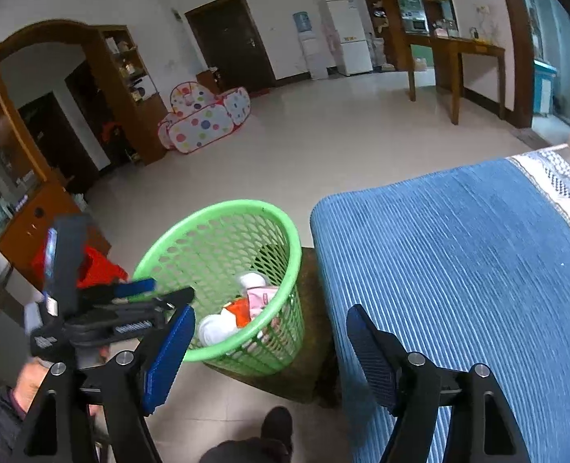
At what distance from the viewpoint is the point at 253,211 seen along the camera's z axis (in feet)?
1.41

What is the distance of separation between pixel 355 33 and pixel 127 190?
4.08 metres

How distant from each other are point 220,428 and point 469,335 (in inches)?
33.92

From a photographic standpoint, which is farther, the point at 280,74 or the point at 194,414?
the point at 280,74

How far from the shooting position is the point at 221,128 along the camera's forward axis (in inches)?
102.42

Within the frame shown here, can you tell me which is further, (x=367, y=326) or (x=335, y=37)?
(x=335, y=37)

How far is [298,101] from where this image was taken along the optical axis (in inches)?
116.80

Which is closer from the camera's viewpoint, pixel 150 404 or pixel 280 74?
pixel 150 404

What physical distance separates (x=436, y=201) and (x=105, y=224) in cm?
274.5

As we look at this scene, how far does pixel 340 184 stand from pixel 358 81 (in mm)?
2679

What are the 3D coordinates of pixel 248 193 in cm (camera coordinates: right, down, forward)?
(-24.6, -25.7, 168.2)

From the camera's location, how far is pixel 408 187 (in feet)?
1.00

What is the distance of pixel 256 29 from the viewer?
10.680ft

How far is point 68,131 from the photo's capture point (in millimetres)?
2795

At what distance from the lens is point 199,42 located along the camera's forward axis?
3.25m

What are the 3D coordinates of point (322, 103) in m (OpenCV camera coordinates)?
(0.465, -1.522, 2.699)

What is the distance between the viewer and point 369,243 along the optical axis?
263mm

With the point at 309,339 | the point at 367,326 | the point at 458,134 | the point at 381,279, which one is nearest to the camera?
the point at 367,326

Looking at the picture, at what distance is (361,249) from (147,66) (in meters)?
4.03

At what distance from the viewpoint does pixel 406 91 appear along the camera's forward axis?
2.49 metres

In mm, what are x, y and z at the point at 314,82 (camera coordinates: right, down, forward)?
(519, -2493, 3661)

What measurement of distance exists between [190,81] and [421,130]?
10.271ft

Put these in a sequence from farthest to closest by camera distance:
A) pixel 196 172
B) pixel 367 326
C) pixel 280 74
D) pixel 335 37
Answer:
pixel 280 74 → pixel 335 37 → pixel 196 172 → pixel 367 326
